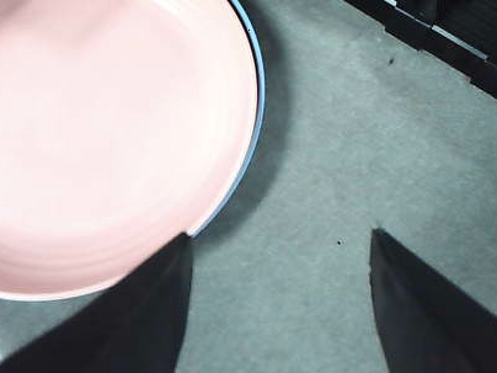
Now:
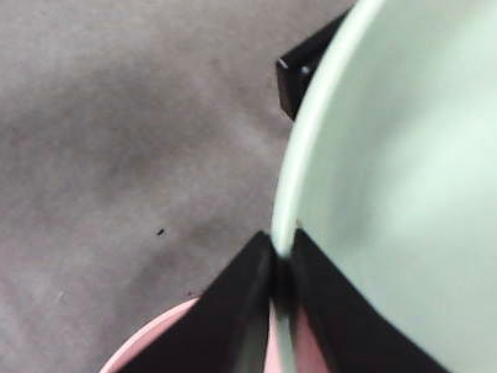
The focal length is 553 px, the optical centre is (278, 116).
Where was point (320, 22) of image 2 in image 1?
out of view
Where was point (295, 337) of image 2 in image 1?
on the gripper
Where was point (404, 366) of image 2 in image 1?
on the gripper
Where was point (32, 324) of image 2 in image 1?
out of view
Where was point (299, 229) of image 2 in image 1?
on the gripper
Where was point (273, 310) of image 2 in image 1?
on the gripper
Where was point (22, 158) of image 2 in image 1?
out of view
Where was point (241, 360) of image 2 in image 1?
on the gripper
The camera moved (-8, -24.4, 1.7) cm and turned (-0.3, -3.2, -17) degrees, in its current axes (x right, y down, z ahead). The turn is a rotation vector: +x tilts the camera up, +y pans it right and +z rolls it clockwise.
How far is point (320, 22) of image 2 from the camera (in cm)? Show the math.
In image 1: out of view, so can't triangulate
Estimated depth ≈ 39.5 cm
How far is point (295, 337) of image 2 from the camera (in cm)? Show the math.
In image 1: it moves with the camera, so can't triangulate
Estimated depth ≈ 11.0 cm
